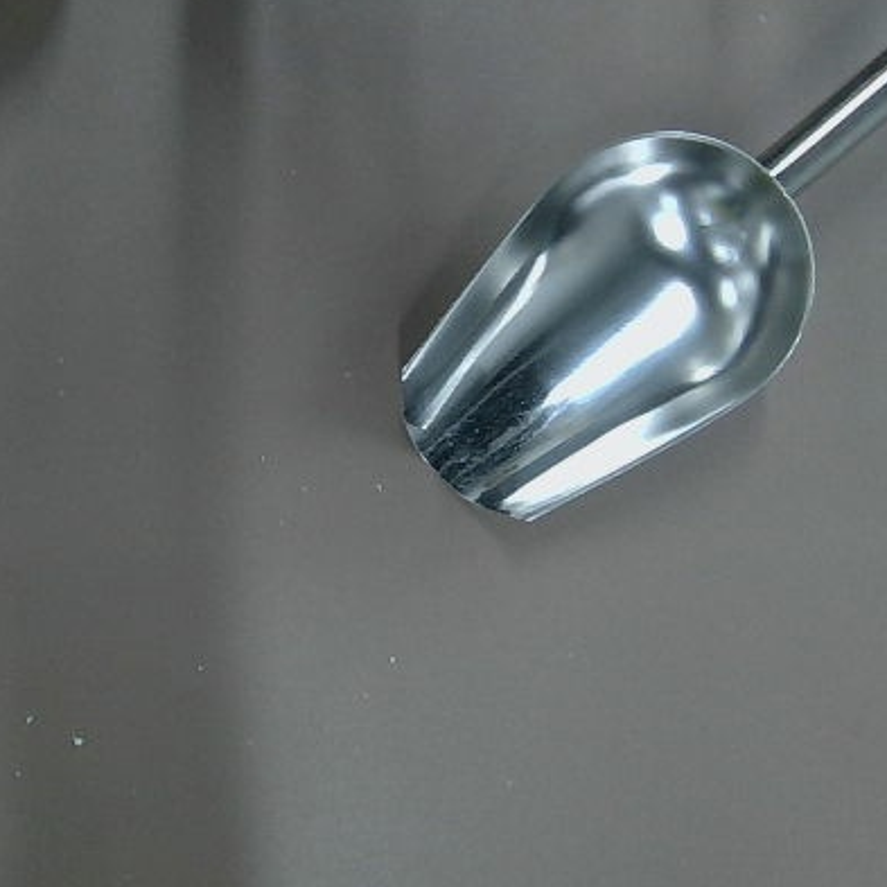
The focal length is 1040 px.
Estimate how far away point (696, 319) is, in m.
0.362
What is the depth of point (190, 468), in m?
0.384
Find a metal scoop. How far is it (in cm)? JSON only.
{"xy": [639, 305], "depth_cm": 36.3}
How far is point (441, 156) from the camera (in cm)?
38.9
